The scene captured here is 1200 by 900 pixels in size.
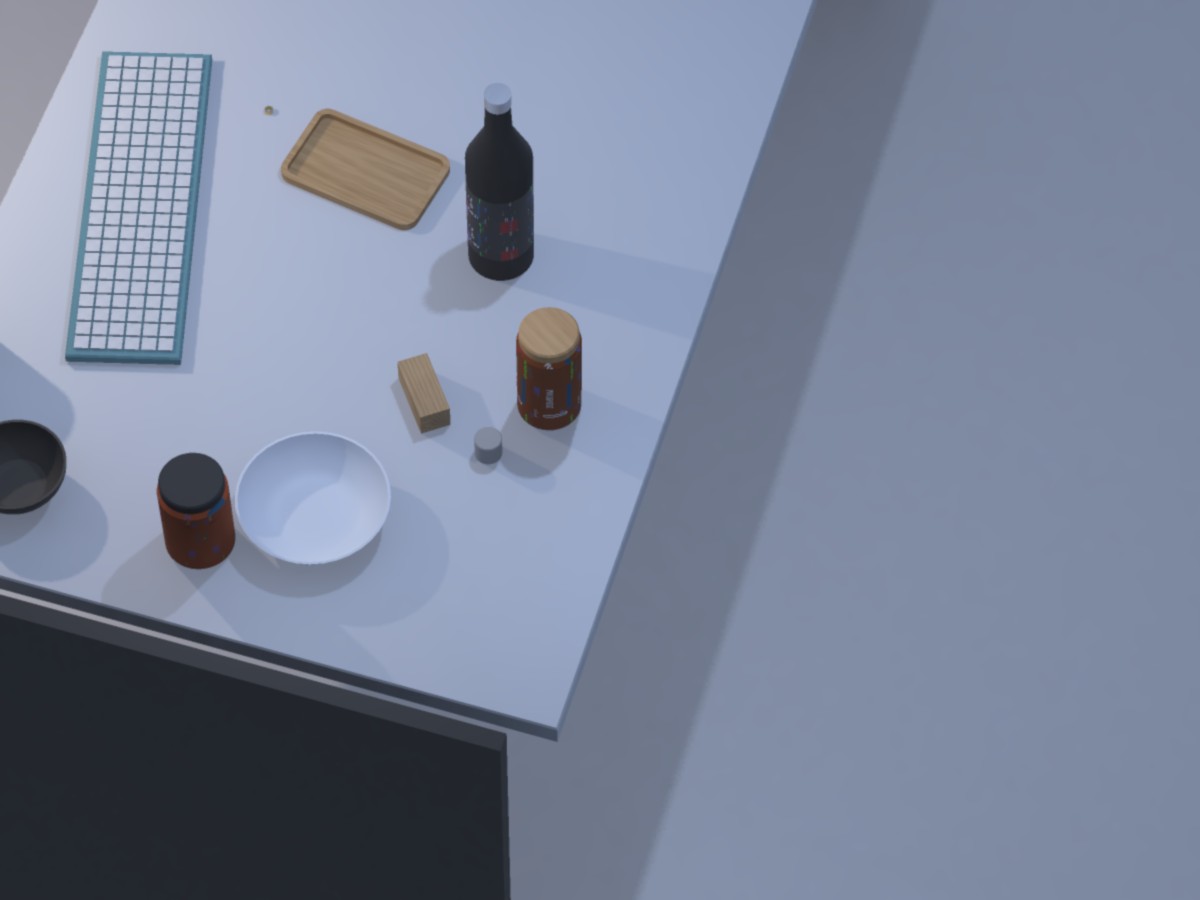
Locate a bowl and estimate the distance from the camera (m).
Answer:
(312, 497), 4.262 m

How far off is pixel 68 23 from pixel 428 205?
1.120m

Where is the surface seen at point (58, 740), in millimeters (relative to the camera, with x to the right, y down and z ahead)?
(-558, 300, 3989)

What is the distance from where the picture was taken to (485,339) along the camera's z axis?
4.380m

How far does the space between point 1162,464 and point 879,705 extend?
52.3 cm

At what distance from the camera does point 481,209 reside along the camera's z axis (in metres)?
4.315

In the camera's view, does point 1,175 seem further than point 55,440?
Yes

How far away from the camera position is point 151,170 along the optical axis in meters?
4.481

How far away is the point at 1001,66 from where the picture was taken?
17.644 feet

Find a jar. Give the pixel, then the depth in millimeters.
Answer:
[195, 511], 4114 millimeters

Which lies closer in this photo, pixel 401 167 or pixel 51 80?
pixel 401 167

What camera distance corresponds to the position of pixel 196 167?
4488mm

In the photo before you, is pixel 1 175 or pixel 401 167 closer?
pixel 401 167

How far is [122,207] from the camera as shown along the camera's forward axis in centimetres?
445.6

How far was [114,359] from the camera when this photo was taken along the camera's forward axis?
435.0cm

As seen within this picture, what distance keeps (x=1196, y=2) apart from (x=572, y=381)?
1.580 metres

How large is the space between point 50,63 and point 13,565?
1332 millimetres

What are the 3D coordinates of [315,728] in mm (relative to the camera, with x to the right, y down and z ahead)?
(-278, 273, 3787)

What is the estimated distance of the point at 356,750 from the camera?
3.800 m
